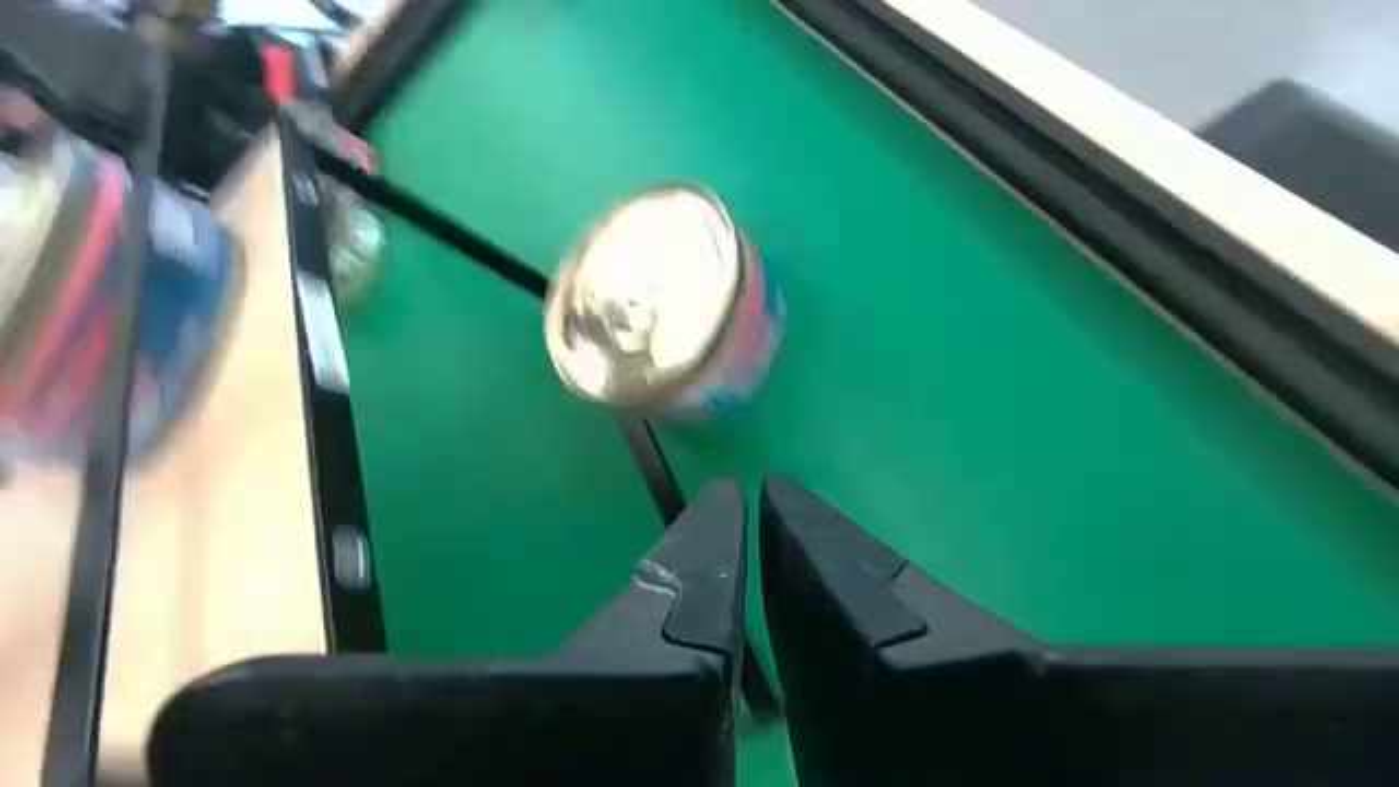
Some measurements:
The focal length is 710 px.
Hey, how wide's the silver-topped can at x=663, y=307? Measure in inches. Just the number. 3.4
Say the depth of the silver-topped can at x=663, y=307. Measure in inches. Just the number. 10.1
